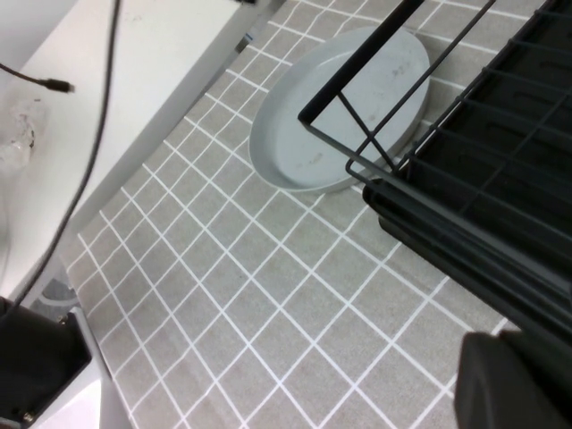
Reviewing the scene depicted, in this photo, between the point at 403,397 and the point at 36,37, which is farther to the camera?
the point at 36,37

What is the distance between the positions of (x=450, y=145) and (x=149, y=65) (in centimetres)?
49.7

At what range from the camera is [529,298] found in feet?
1.005

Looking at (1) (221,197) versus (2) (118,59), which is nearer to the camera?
(1) (221,197)

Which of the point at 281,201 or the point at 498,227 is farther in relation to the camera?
the point at 281,201

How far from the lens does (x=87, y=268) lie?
2.057ft

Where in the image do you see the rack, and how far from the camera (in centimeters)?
(483,179), 37.5 centimeters

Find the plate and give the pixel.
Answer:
[326, 141]

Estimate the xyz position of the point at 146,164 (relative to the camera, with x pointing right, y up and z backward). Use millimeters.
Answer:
(-170, 76, -667)

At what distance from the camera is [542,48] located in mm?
413

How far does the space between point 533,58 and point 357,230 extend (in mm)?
186

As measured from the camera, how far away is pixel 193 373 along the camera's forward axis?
18.08 inches

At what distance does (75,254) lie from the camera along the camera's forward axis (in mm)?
653

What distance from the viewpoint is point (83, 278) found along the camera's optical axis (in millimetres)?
622

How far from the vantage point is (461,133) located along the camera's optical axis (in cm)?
40.4

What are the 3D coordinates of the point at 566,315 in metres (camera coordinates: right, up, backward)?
(0.149, -0.048, -0.289)

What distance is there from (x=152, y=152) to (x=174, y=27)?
19.3cm

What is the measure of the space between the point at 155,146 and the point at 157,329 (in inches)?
11.42

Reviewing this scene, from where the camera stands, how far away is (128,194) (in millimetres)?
655
